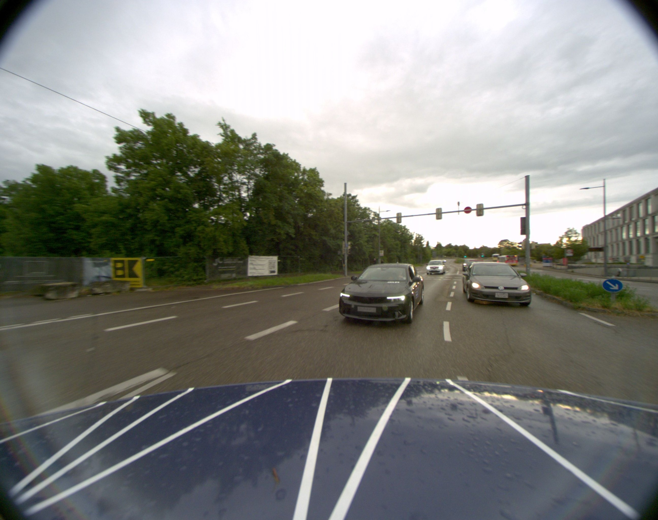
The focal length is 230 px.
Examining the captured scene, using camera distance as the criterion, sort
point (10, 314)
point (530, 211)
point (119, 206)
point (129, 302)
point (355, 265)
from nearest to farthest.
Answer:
point (10, 314) → point (129, 302) → point (119, 206) → point (530, 211) → point (355, 265)

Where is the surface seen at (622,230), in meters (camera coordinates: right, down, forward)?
(72.09, -7.82, 57.02)

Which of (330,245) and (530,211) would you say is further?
(330,245)

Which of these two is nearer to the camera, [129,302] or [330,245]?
[129,302]

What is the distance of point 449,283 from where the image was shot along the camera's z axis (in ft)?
55.9

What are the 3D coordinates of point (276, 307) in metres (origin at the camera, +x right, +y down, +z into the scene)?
(-1.99, 1.68, 8.60)

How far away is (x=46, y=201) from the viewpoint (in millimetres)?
23156

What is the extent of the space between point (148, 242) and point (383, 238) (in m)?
46.7

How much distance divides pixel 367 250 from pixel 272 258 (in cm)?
1823

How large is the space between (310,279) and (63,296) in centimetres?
1305

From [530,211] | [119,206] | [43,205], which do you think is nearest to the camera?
[119,206]

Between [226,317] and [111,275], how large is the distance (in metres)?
11.3

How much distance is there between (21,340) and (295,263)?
19.4 meters

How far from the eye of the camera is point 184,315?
7673mm

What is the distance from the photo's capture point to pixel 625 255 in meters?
55.8

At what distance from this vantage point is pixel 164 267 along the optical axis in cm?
1564

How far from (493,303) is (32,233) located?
3799 cm

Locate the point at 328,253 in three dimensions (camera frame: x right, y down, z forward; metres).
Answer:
(-0.23, -1.14, 28.05)

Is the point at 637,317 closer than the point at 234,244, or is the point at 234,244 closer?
the point at 637,317

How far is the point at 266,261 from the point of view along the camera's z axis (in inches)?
818

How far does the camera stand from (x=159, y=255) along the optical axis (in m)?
17.3

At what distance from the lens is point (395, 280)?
8.85 metres

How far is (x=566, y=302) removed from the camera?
8050mm
